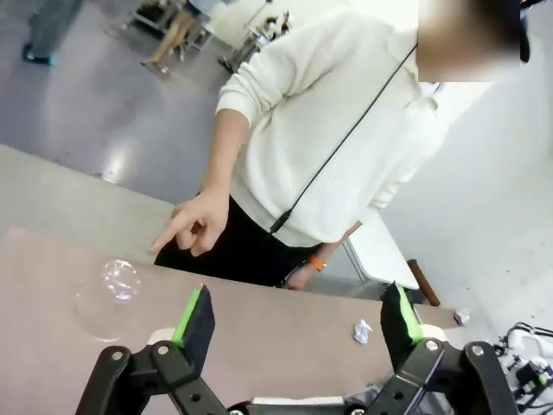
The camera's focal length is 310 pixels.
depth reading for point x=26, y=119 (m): 1.44
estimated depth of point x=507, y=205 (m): 2.94
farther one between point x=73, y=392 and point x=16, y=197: point x=16, y=197
